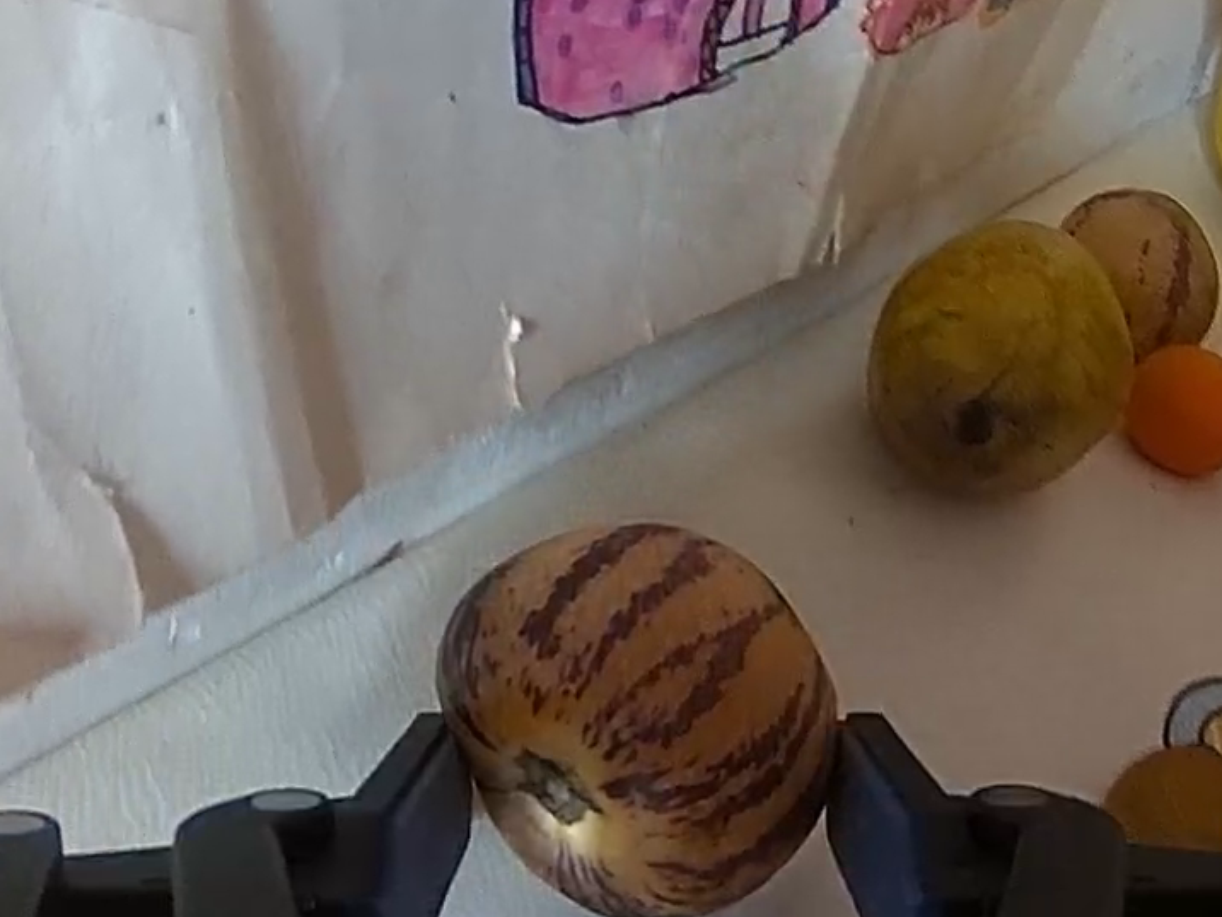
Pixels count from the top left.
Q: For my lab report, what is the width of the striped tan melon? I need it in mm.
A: 42 millimetres
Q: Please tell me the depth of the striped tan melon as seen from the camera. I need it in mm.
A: 131 millimetres
